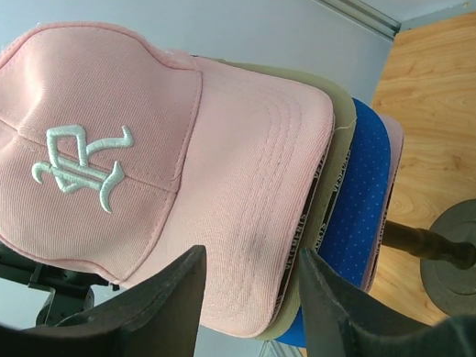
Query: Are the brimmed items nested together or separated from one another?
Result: They are nested together.
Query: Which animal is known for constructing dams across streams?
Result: The beaver is known for constructing dams across streams.
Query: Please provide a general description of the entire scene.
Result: A pale pink baseball cap with a light embroidered emblem fills much of the view, with olive, dotted blue and pink headwear beside it. Two dark gripper fingers are visible at the lower edge. A wooden surface, a brown rod and a round grey disc appear on the right, and a pale grey surface lies behind.
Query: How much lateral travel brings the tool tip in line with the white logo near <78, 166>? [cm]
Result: left by 8.8
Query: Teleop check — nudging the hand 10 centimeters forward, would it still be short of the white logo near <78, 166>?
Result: No
